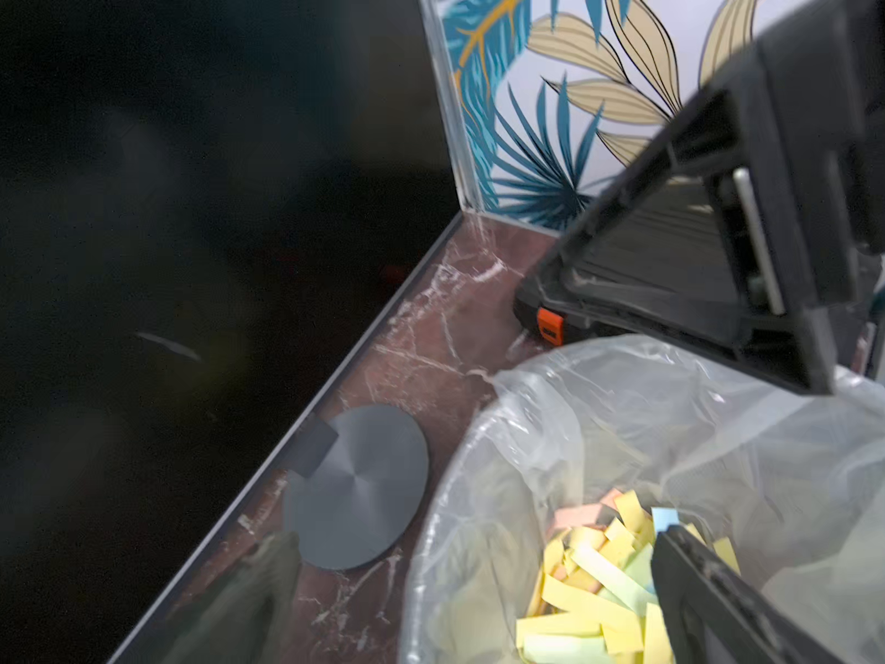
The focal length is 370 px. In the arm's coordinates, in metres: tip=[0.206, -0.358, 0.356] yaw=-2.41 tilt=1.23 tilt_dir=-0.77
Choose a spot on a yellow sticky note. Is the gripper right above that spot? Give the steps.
Yellow sticky note: pixel (561, 623)
Spot straight below the gripper: (540, 648)
Gap right in the image: about 0.018 m
Gap up in the image: about 0.014 m
Image right, in the arm's axes = (cos(yaw), sin(yaw)) = (cos(-2.41), sin(-2.41)) = (-0.744, -0.668)
Image up, in the arm's axes = (-sin(yaw), cos(yaw)) = (0.668, -0.744)
Move = gap right * image right + gap up * image up = 0.018 * (-0.744, -0.668) + 0.014 * (0.668, -0.744) = (-0.004, -0.022) m
Goal = tip + move = (0.206, -0.358) + (-0.004, -0.022) = (0.202, -0.380) m
Length of the move = sqrt((-0.004)^2 + (-0.022)^2) = 0.022 m
Lined up (within 0.02 m)? 0.022 >= 0.02, so no
